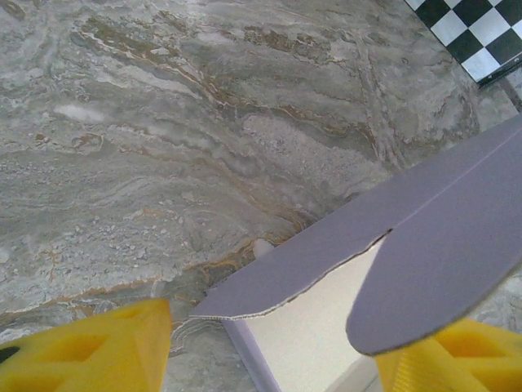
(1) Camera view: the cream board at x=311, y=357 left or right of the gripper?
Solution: right
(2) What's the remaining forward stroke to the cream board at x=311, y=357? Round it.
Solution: 0.11 m
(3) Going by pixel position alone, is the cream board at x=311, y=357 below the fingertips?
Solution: yes
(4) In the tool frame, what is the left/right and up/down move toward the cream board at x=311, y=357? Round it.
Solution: 0.03 m right and 0.16 m down
